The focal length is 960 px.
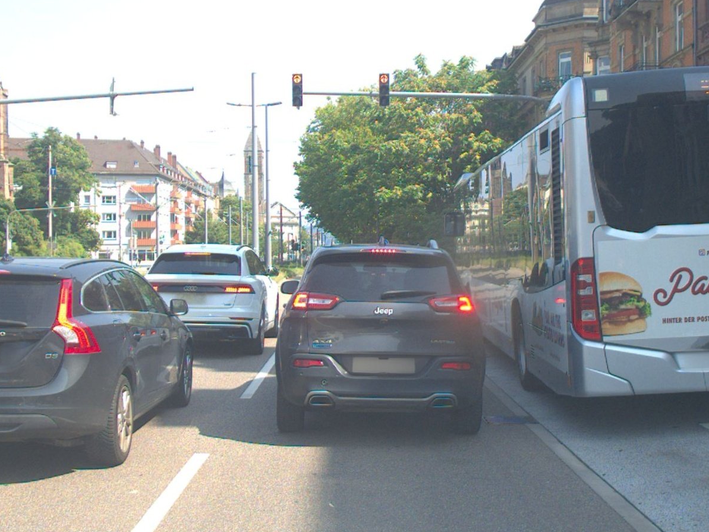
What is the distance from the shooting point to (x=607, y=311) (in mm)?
8091

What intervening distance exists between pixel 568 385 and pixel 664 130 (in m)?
2.20

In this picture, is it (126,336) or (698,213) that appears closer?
(126,336)

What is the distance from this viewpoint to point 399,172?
69568mm

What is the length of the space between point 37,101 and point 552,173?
19.8m

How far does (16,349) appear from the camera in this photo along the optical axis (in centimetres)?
642

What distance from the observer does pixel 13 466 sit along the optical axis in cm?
676

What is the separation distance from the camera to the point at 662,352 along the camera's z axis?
8071mm

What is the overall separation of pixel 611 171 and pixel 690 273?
1.04m

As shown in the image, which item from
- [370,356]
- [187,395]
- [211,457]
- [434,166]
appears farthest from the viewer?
[434,166]

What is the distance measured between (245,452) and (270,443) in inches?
18.3

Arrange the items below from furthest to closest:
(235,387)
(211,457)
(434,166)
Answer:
(434,166), (235,387), (211,457)

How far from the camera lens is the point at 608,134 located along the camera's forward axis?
8032 mm

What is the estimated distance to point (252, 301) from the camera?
14417 mm

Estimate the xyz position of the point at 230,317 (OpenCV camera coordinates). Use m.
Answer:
(-1.78, 0.71, 13.89)

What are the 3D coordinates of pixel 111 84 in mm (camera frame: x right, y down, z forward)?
(-6376, -4537, 25239)

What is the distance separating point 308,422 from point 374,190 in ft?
192

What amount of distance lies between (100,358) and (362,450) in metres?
2.27

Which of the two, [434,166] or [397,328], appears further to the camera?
[434,166]

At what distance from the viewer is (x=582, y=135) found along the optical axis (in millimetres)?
8003

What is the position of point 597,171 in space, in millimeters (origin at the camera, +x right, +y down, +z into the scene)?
(2029, -754, 7982)

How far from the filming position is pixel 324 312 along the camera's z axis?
25.8ft
